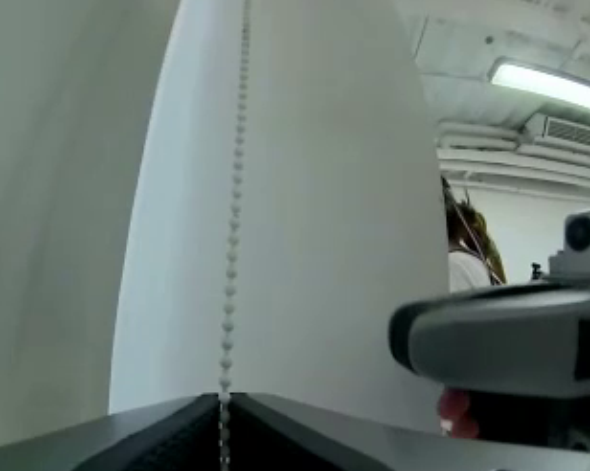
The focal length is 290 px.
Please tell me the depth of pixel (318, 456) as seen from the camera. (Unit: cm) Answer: approximately 6.5 centimetres
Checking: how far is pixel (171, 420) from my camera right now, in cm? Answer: approximately 7.3 centimetres
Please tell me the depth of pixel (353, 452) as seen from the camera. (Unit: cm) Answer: approximately 6.6 centimetres
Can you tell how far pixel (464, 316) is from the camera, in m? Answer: approximately 0.089 metres
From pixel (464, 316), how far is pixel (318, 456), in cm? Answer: approximately 6.1 centimetres
